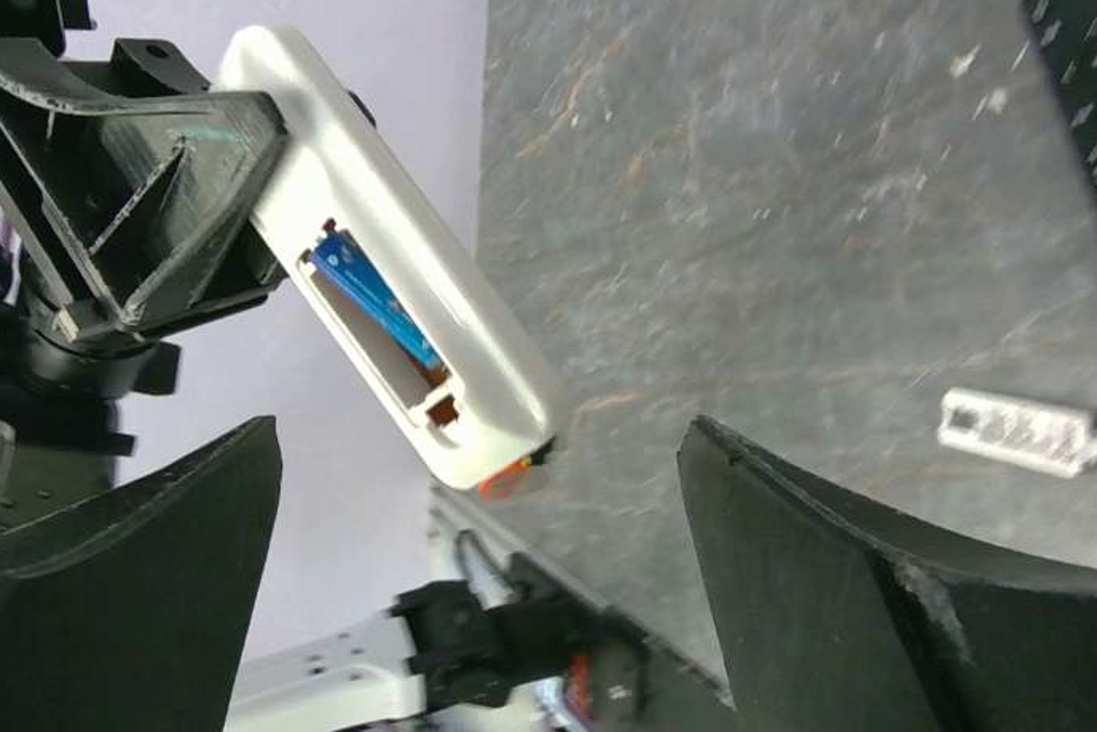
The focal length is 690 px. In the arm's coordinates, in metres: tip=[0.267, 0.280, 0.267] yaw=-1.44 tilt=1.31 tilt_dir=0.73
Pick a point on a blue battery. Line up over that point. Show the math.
Blue battery: at (338, 260)
Spot straight below the gripper: (1089, 405)
Offset right in the image ≈ -0.037 m
Offset up in the image ≈ 0.041 m
Image right, in the arm's axes = (cos(yaw), sin(yaw)) = (cos(-1.44), sin(-1.44)) = (0.130, -0.991)
Image up, in the arm's axes = (-sin(yaw), cos(yaw)) = (0.991, 0.130)
Move = offset right × image right + offset up × image up = -0.037 × (0.130, -0.991) + 0.041 × (0.991, 0.130) = (0.036, 0.042) m
Target = tip + move = (0.267, 0.280) + (0.036, 0.042) = (0.303, 0.322) m
Length of the move = √(0.036² + 0.042²) = 0.055 m
Lined up already (within 0.02 m)? 0.055 ≥ 0.02, so no
